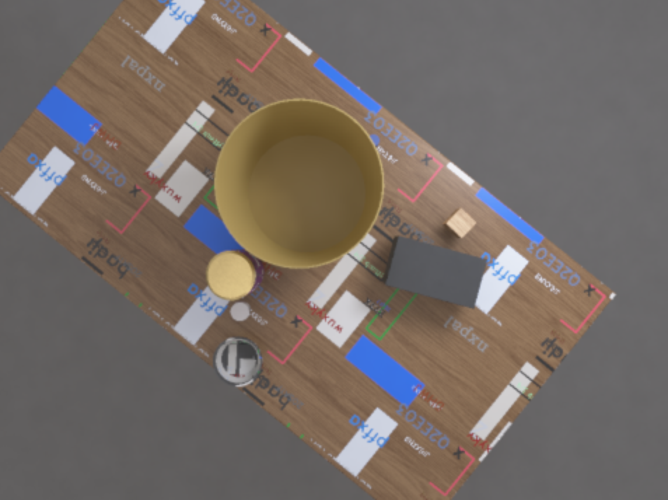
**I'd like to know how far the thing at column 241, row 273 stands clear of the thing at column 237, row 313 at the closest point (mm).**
12 millimetres

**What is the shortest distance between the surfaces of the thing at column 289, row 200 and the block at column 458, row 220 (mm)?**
126 millimetres

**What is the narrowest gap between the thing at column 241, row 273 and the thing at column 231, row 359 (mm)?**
67 millimetres

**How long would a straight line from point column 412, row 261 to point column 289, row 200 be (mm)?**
227 millimetres

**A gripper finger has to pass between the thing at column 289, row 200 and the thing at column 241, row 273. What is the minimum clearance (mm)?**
20 millimetres

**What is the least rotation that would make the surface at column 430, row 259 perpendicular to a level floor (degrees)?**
90 degrees

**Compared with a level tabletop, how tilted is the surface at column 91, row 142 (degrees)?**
0 degrees

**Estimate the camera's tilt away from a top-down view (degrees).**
1 degree

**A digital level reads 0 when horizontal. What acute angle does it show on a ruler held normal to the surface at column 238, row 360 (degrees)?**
90 degrees

